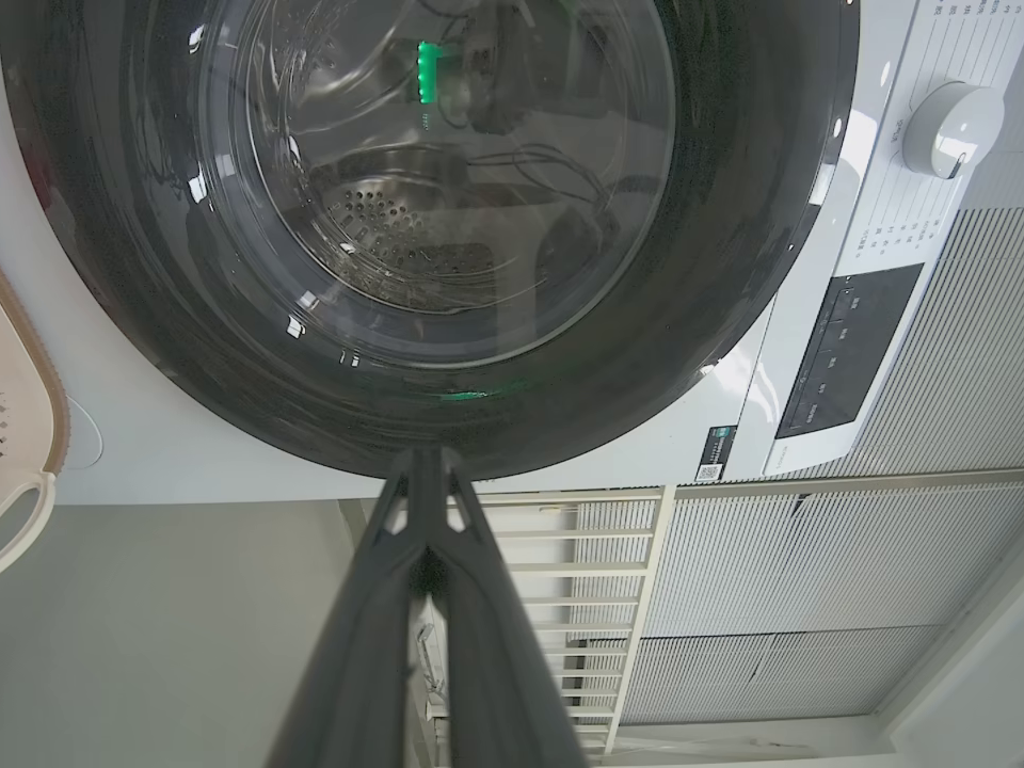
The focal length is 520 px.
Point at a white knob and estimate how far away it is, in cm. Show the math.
Pixel: (957, 121)
Edges: (941, 177), (965, 83)
Size in the image = √((965 - 941)² + (177 - 83)²) = 97 px
Actual size ≈ 5.2 cm
Distance = focal length · actual size / size in the image = 520 · 5.2 / 97 = 27.9 cm
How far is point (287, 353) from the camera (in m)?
0.41
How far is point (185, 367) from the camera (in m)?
0.37
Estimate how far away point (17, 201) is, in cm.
36.4
